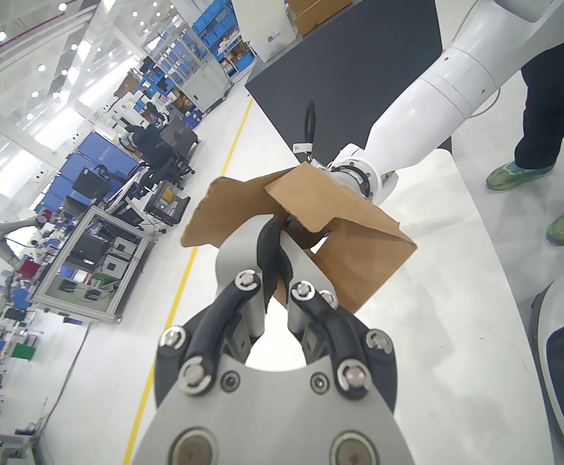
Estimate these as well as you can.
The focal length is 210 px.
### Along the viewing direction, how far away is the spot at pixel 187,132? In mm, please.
4210 mm

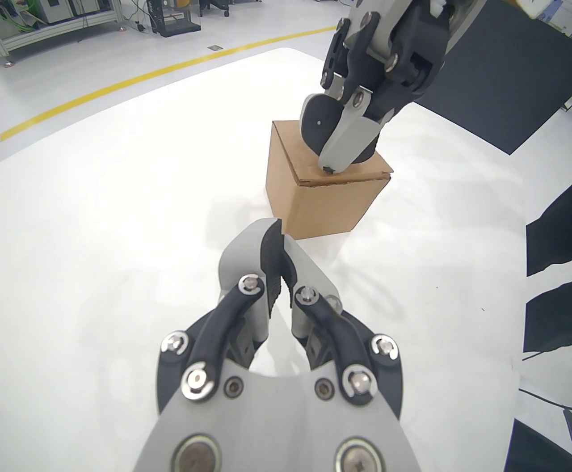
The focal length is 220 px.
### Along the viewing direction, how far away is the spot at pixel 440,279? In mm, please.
225 mm

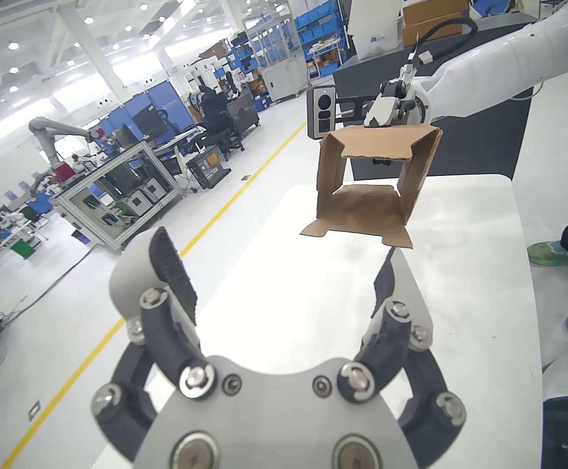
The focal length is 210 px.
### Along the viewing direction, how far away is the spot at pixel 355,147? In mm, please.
144 mm

